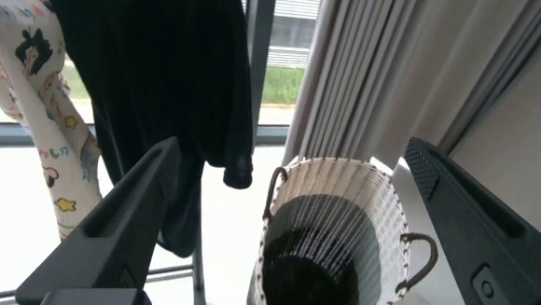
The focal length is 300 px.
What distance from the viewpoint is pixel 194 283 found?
2.953 ft

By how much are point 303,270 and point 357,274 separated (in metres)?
0.199

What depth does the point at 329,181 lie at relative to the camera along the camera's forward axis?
88.3cm

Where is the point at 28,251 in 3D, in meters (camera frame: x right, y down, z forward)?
(-0.761, 0.311, 0.925)

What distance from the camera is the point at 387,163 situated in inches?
59.76

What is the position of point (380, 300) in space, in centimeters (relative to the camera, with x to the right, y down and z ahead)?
(24.1, 32.7, 66.2)

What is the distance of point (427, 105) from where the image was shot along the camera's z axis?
1.307m

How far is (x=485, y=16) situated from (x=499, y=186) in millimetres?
644

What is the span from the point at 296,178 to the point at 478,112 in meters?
0.996

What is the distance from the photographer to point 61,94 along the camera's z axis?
1.495 feet

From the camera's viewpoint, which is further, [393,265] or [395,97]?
[395,97]

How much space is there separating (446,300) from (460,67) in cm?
88.3

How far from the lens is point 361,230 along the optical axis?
36.15 inches

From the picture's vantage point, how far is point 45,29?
39.9 cm

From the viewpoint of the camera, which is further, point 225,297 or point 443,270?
point 443,270

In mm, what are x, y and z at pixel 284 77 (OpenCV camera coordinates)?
(59, -338, 1375)

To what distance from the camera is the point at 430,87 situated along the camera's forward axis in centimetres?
125.5

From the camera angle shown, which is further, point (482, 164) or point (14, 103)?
point (482, 164)

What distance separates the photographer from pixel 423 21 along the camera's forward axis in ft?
3.409

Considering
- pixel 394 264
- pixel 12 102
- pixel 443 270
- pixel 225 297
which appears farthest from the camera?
pixel 443 270

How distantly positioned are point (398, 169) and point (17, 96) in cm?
157.5

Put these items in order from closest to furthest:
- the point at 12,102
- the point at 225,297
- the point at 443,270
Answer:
the point at 12,102
the point at 225,297
the point at 443,270

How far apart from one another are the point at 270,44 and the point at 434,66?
65.9cm
